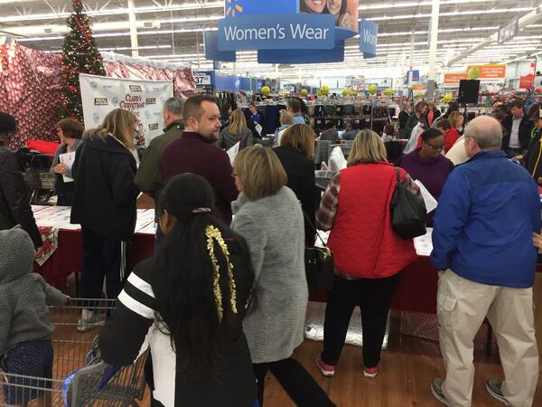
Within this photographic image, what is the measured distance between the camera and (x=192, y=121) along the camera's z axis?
235cm

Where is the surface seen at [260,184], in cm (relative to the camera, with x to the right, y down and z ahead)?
(-4, -8, 180)

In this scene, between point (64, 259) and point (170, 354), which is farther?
point (64, 259)

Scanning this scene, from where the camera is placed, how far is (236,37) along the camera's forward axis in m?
4.96

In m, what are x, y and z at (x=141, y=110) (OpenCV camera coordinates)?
(-1.81, -1.29, 6.28)

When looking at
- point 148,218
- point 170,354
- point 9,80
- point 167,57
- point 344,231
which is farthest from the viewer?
point 167,57

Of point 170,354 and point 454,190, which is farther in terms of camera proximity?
point 454,190

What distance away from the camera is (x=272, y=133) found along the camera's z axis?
10062mm

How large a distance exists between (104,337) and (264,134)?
859cm

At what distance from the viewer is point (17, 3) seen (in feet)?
50.4

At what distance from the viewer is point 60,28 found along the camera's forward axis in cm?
1562

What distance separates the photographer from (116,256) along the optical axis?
3.06 metres

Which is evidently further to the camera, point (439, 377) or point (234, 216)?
point (439, 377)

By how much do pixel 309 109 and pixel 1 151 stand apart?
773 cm

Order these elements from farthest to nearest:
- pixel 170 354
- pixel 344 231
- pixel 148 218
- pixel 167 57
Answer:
1. pixel 167 57
2. pixel 148 218
3. pixel 344 231
4. pixel 170 354

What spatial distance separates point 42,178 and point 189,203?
3222 mm

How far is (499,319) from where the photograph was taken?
227 cm

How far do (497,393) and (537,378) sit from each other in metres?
0.24

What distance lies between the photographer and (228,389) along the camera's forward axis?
4.52ft

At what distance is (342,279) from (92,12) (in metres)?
15.8

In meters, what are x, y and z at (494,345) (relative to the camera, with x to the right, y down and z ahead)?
(1.54, 0.97, 3.10)

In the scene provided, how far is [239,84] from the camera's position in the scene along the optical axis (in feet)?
50.6

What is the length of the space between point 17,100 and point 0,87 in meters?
0.30
